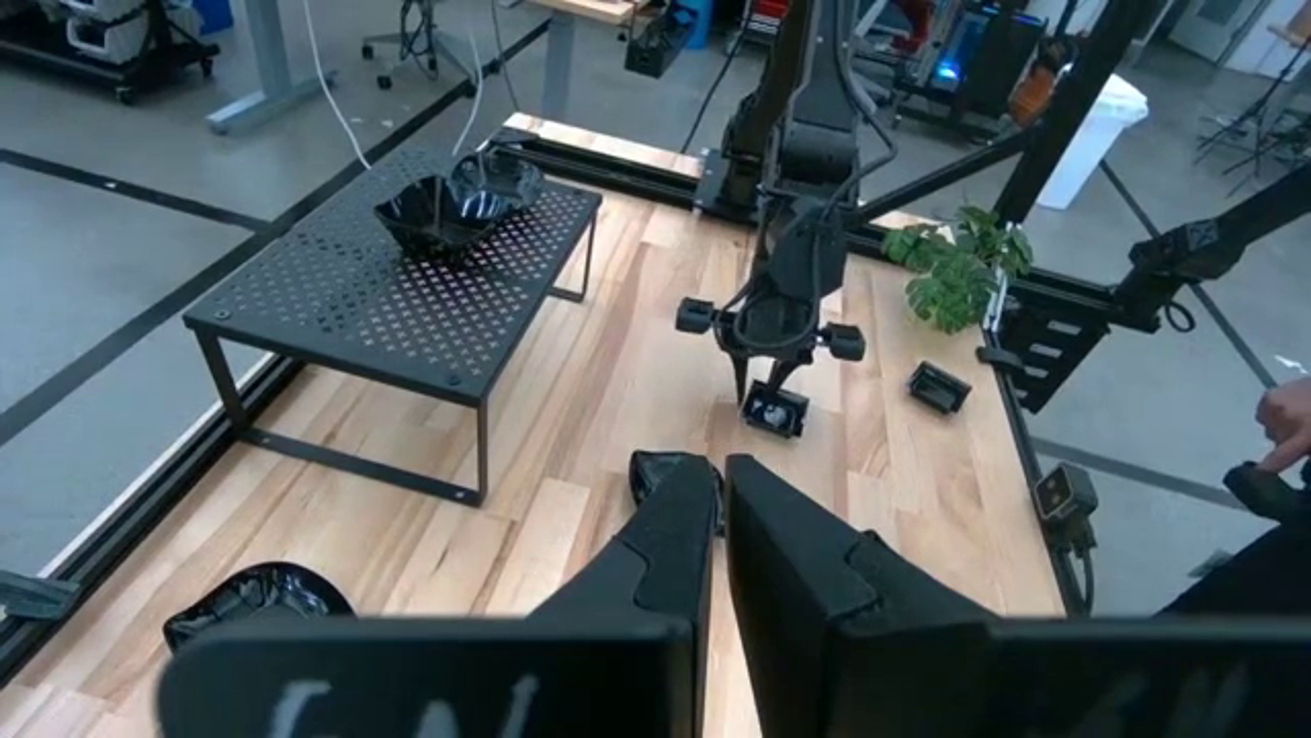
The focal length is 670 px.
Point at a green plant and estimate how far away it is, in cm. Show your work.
Pixel: (957, 263)
Opposite edges: (905, 290), (1025, 238)
Size in pixels = sqrt((1025 - 905)^2 + (290 - 238)^2) = 131 px
Real size ≈ 16.8 cm
Depth = focal length * real size / size in pixels = 670 * 16.8 / 131 = 85.9 cm
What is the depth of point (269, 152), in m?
2.430
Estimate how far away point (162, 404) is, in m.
1.549
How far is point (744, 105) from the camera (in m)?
0.892
